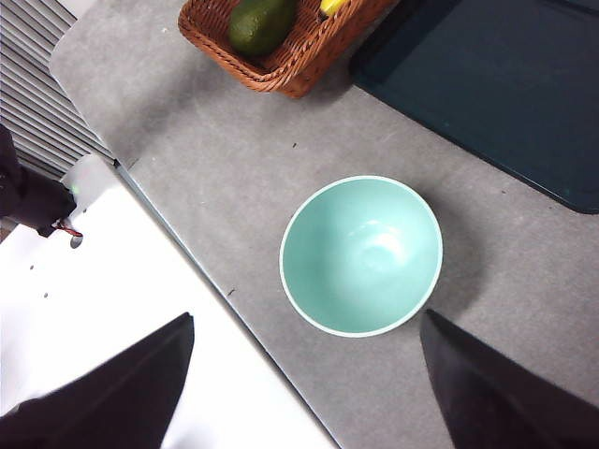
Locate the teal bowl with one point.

x=362, y=255

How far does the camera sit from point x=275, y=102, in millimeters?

459 mm

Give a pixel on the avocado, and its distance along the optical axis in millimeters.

x=260, y=22, 447 mm

